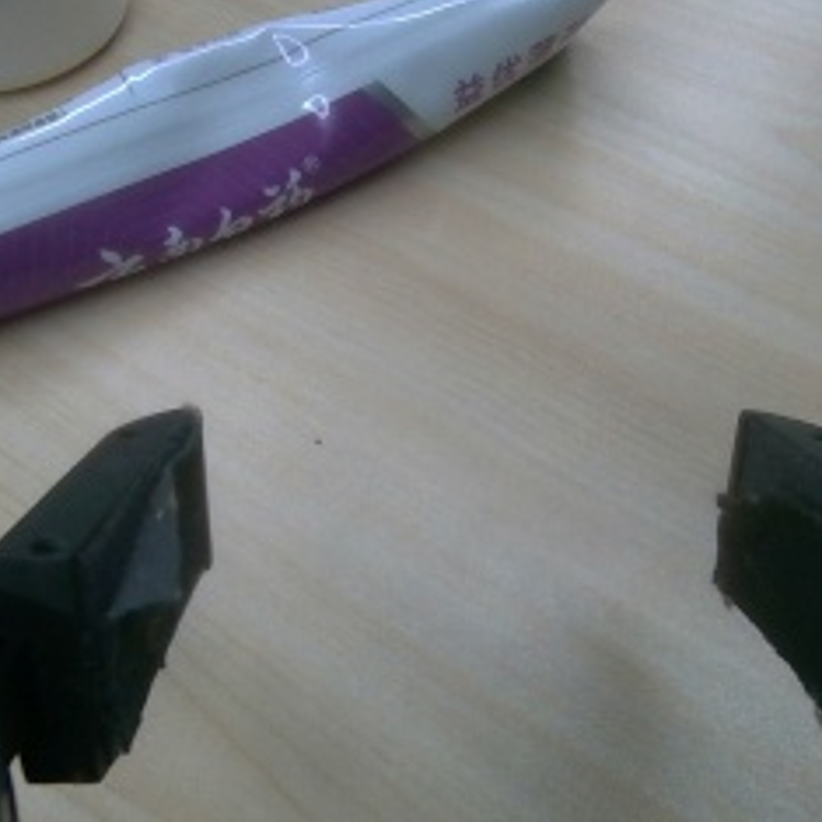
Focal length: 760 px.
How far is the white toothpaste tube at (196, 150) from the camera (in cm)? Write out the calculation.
Real size ≈ 3.7 cm
Endpoints: (162, 59), (229, 236)
Apparent size = sqrt((229 - 162)^2 + (236 - 59)^2) = 189 px
Depth = focal length * real size / apparent size = 760 * 3.7 / 189 = 14.9 cm
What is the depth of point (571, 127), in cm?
19.4
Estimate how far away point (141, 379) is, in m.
0.16
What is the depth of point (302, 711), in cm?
12.8
